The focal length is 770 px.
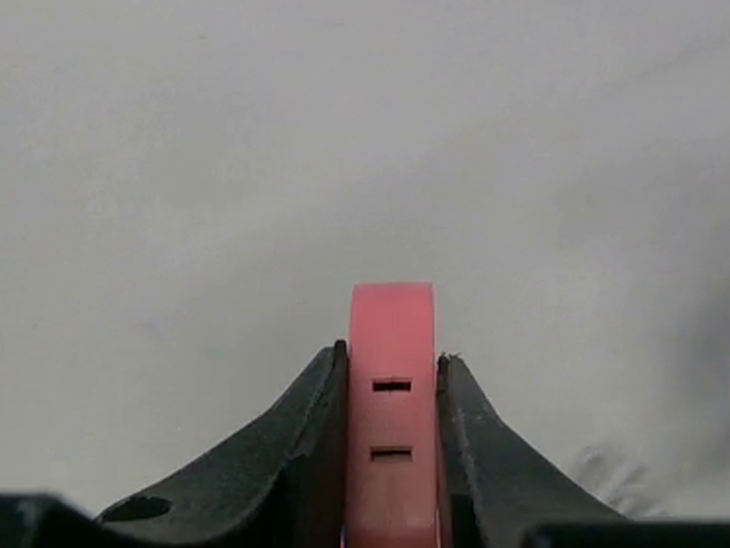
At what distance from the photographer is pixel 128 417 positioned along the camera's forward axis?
409mm

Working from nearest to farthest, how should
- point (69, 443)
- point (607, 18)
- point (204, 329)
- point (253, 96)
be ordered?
point (69, 443) → point (204, 329) → point (253, 96) → point (607, 18)

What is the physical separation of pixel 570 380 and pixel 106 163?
304mm

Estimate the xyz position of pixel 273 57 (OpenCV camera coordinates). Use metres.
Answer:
(-0.060, -0.144, 0.517)

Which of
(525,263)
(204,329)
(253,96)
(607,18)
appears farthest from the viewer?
(607,18)

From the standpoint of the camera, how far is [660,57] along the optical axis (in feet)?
1.79

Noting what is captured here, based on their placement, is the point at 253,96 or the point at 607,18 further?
the point at 607,18

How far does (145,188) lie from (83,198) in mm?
36

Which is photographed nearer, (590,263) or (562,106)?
(590,263)

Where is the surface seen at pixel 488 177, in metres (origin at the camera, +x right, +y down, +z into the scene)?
(0.080, -0.062, 0.489)

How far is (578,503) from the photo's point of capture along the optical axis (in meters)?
0.08

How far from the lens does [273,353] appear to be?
16.92 inches

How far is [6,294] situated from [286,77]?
0.708ft

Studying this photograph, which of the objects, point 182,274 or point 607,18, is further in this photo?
point 607,18

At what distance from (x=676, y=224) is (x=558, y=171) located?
84 millimetres

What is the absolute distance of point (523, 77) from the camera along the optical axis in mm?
527

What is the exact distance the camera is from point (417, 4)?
1.797 ft

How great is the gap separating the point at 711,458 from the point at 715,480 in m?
0.01

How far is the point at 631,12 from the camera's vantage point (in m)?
0.56

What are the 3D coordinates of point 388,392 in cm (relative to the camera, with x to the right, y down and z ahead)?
(0.4, 2.1, 13.5)

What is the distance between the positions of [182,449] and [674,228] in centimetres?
32.8

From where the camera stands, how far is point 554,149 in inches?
19.79

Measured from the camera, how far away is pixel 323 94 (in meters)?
0.51
